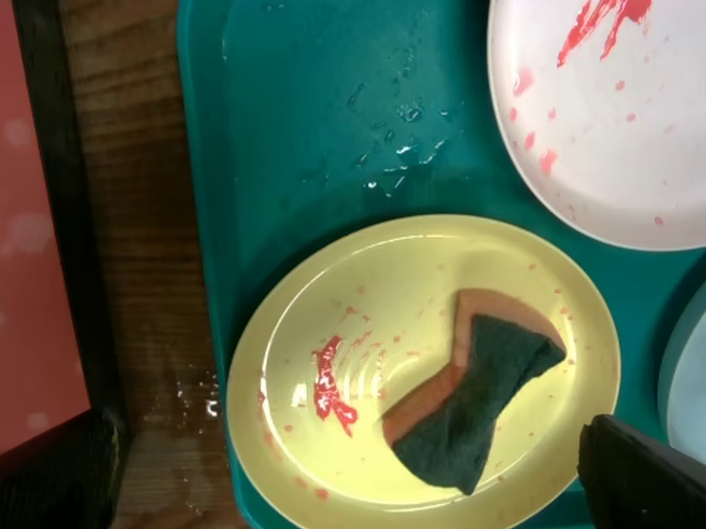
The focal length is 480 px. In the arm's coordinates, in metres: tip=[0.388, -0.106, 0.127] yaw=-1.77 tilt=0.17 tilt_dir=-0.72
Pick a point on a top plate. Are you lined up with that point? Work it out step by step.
Top plate: pixel (658, 93)
Spot straight below the gripper: (324, 260)
Gap right in the picture ≈ 0.142 m
Gap up in the picture ≈ 0.071 m
Picture right, in the arm's axes = (cos(yaw), sin(yaw)) = (cos(-1.77), sin(-1.77)) = (-0.198, -0.980)
Picture up, in the arm's axes = (-sin(yaw), cos(yaw)) = (0.980, -0.198)
Move = gap right × picture right + gap up × picture up = 0.142 × (-0.198, -0.980) + 0.071 × (0.980, -0.198) = (0.041, -0.153) m
Goal = tip + move = (0.388, -0.106) + (0.041, -0.153) = (0.429, -0.259) m
Length of the move = √(0.041² + (-0.153)²) = 0.158 m
Lined up (within 0.02 m)? 0.158 ≥ 0.02, so no
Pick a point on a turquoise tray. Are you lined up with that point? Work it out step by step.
Turquoise tray: pixel (342, 131)
Spot straight below the gripper: (324, 260)
Gap right in the picture ≈ 0.008 m
Gap up in the picture ≈ 0.055 m
Picture right, in the arm's axes = (cos(yaw), sin(yaw)) = (cos(-1.77), sin(-1.77)) = (-0.198, -0.980)
Picture up, in the arm's axes = (-sin(yaw), cos(yaw)) = (0.980, -0.198)
Move = gap right × picture right + gap up × picture up = 0.008 × (-0.198, -0.980) + 0.055 × (0.980, -0.198) = (0.052, -0.019) m
Goal = tip + move = (0.388, -0.106) + (0.052, -0.019) = (0.440, -0.125) m
Length of the move = √(0.052² + (-0.019)²) = 0.055 m
Lined up (within 0.02 m)? 0.055 ≥ 0.02, so no
